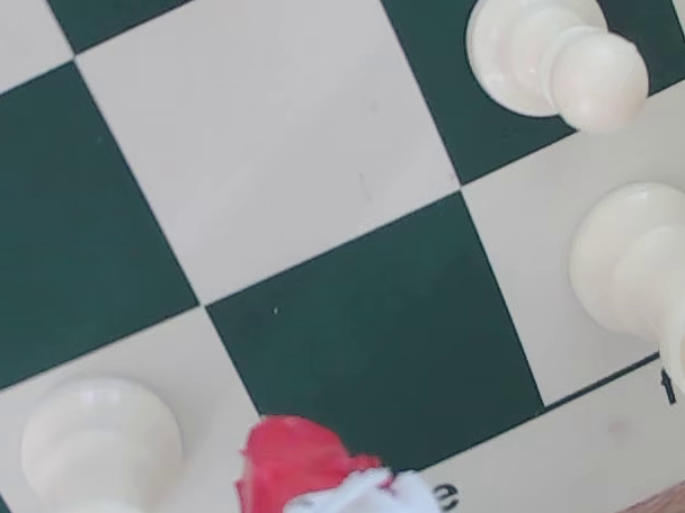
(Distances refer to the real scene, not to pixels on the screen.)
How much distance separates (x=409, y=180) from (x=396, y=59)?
0.016 metres

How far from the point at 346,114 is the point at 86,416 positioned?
51 mm

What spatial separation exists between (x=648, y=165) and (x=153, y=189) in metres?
0.066

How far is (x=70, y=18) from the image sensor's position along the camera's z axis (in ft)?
0.536

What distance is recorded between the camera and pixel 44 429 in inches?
6.89

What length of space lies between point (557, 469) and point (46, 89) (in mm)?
90

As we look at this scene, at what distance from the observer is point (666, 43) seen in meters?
0.176

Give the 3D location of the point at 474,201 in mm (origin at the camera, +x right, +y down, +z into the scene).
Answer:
(17, -7, 179)

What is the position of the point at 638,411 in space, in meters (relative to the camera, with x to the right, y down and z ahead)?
(0.044, 0.023, 0.195)

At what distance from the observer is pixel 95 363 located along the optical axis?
179 mm

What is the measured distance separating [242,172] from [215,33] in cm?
1.8

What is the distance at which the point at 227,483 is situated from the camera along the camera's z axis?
18.8 centimetres

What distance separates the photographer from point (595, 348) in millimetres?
190

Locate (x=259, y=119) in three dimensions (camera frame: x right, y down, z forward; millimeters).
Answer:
(-10, -17, 171)

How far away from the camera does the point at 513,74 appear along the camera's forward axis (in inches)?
6.53

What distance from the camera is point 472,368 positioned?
0.616 ft

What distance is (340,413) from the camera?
187 mm

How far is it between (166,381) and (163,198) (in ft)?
0.083
